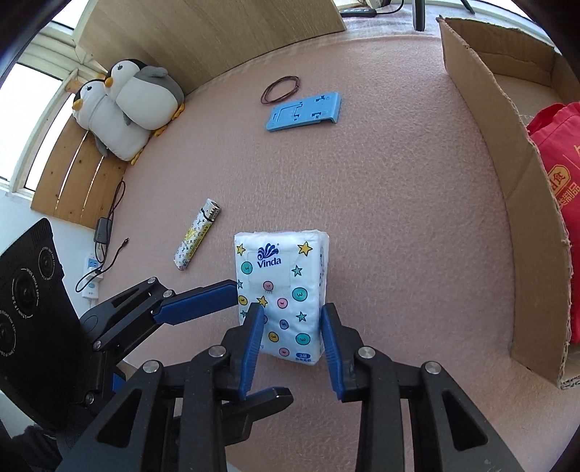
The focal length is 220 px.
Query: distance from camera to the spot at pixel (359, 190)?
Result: 0.151 metres
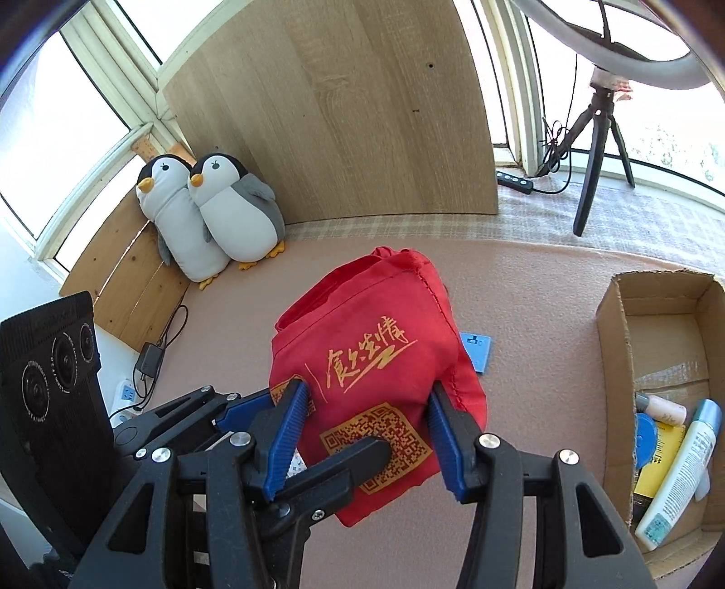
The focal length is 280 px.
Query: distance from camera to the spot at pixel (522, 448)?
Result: 0.188 metres
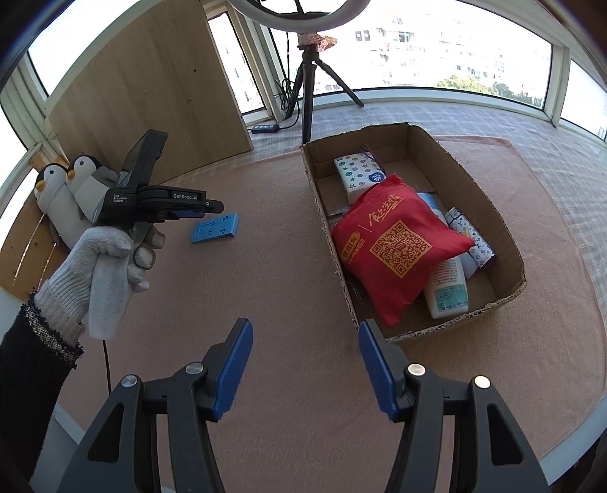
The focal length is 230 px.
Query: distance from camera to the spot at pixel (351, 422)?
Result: 0.173 metres
